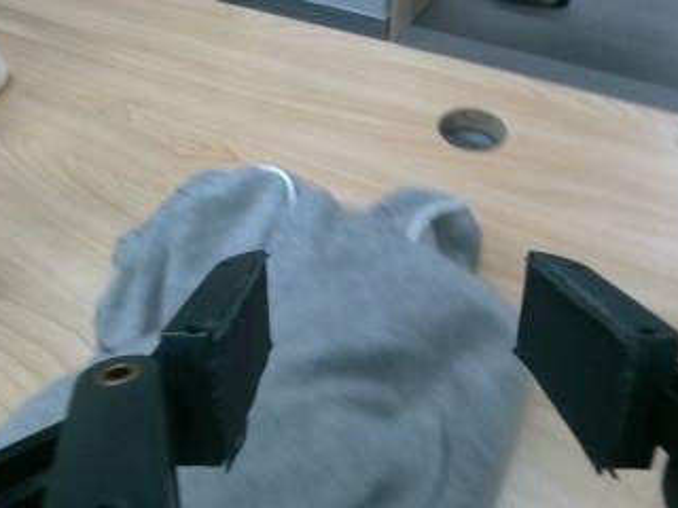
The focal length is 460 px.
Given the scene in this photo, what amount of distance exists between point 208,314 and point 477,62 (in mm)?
1570

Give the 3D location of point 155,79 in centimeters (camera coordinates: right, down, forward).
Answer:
(-15.0, -14.4, 38.2)

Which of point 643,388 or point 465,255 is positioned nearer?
point 643,388

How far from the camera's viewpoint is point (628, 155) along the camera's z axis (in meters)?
0.310

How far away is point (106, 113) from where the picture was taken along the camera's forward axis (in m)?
0.356

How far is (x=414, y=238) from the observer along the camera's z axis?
0.806 ft

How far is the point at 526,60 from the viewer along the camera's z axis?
56.51 inches

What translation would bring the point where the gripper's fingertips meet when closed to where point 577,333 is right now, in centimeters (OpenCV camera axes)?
(2.9, 0.8, -3.3)

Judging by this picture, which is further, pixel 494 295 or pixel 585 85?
pixel 585 85

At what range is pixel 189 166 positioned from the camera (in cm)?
31.7

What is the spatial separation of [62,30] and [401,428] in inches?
18.40

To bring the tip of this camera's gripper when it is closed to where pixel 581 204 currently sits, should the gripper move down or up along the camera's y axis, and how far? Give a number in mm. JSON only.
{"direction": "up", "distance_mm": 38}

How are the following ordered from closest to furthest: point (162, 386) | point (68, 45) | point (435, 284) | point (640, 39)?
1. point (162, 386)
2. point (435, 284)
3. point (68, 45)
4. point (640, 39)

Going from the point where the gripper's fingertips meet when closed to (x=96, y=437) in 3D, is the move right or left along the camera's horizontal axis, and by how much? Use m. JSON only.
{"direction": "left", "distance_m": 0.041}

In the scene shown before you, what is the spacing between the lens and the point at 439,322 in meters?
0.214

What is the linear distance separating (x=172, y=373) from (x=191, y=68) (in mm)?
378

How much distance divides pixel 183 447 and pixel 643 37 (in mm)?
1921

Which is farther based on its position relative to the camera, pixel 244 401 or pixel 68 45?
pixel 68 45

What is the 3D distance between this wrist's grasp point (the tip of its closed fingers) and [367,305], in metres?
0.112

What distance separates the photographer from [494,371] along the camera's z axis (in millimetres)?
205

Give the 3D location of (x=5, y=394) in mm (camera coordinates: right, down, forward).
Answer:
(-159, 67, 224)

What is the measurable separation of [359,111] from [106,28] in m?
0.269

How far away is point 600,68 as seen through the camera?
4.576ft

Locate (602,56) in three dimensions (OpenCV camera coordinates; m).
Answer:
(0.846, -0.636, 1.436)

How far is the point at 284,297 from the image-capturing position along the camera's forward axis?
0.234 meters

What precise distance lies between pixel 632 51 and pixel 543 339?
176.7 centimetres

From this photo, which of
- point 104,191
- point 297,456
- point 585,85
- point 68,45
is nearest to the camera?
point 297,456
